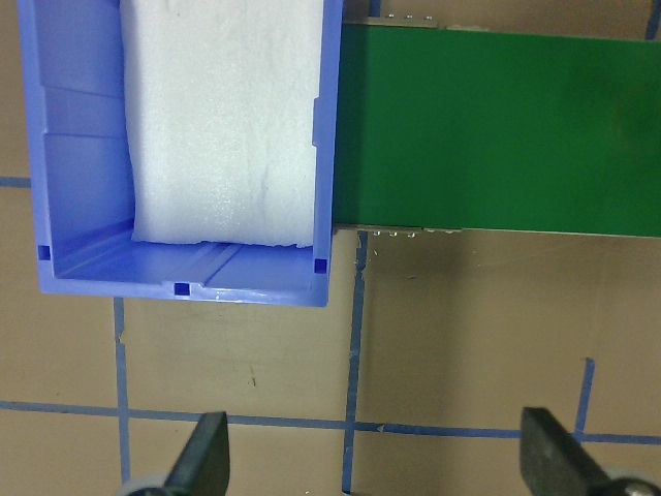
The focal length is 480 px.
The depth of the surface at (59,336) is 0.49 m.
Seen from the camera, the surface at (383,102) lies at a depth of 0.37 m.
The surface at (345,420) is at a depth of 0.50 m.
The surface at (221,73) appears at a camera distance of 0.40 m.
